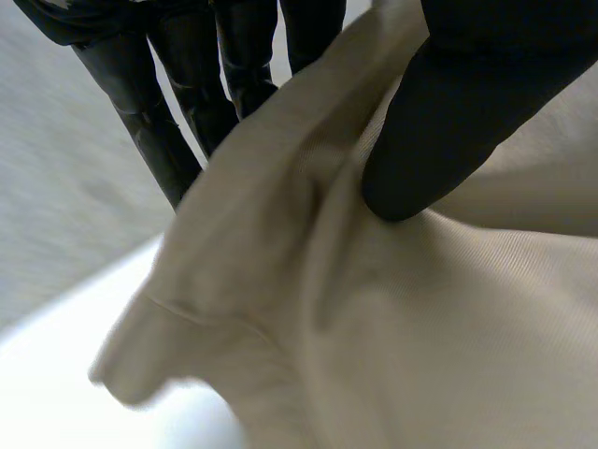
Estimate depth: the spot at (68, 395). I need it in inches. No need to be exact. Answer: 10 in
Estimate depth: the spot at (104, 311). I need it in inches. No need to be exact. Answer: 15 in
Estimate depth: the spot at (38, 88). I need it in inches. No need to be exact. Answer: 19 in
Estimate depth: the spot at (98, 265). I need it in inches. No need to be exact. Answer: 21 in
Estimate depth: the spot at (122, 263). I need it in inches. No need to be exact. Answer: 21 in
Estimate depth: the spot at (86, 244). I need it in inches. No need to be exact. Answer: 21 in
